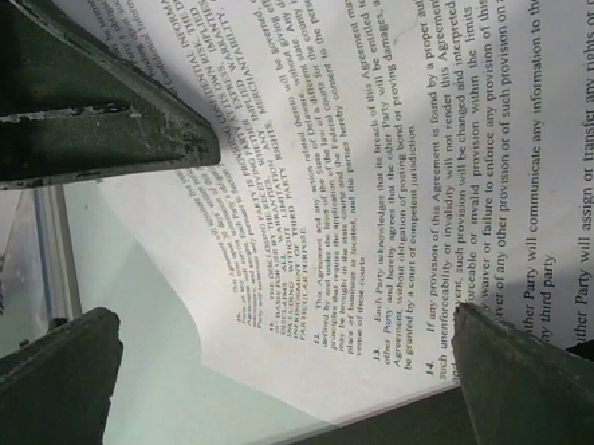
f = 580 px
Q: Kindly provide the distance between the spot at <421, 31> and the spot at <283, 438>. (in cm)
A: Roughly 15.0 cm in a straight line.
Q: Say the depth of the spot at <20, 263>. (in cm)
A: Maybe 63.5 cm.
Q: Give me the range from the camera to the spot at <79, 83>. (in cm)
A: Close to 19.6 cm.
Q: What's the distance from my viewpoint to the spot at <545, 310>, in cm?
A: It's about 13.1 cm away.
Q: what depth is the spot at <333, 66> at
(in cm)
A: It's about 18.6 cm away.
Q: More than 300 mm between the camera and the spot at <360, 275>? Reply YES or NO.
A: NO.
